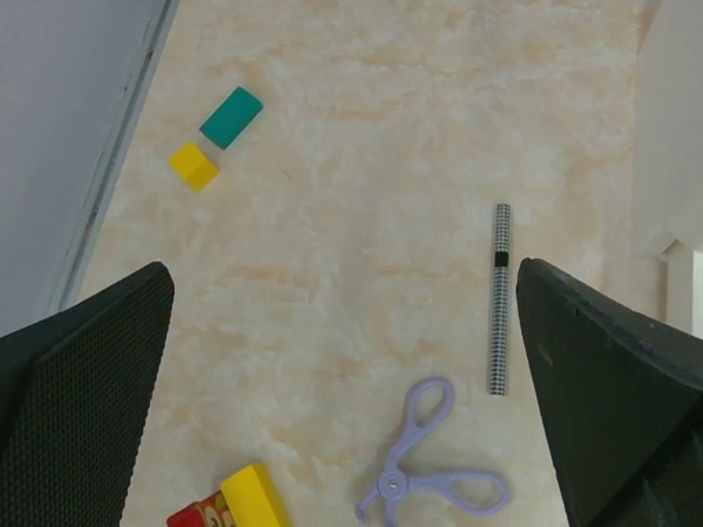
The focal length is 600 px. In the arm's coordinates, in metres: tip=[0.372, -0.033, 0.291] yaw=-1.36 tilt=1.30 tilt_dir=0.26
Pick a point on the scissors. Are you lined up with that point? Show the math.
Scissors: at (396, 485)
Going straight down, the gripper lands at: (420, 393)
Error right in the picture ≈ -0.017 m
Error up in the picture ≈ -0.054 m
Picture right, in the arm's axes = (cos(yaw), sin(yaw)) = (cos(-1.36), sin(-1.36)) = (0.209, -0.978)
Picture up, in the arm's axes = (-sin(yaw), cos(yaw)) = (0.978, 0.209)
Move = error right × picture right + error up × picture up = -0.017 × (0.209, -0.978) + (-0.054) × (0.978, 0.209) = (-0.056, 0.005) m
Target = tip + move = (0.372, -0.033) + (-0.056, 0.005) = (0.316, -0.028) m
Distance to move = √((-0.056)² + 0.005²) = 0.056 m
Lined up (within 0.02 m)? 0.056 ≥ 0.02, so no
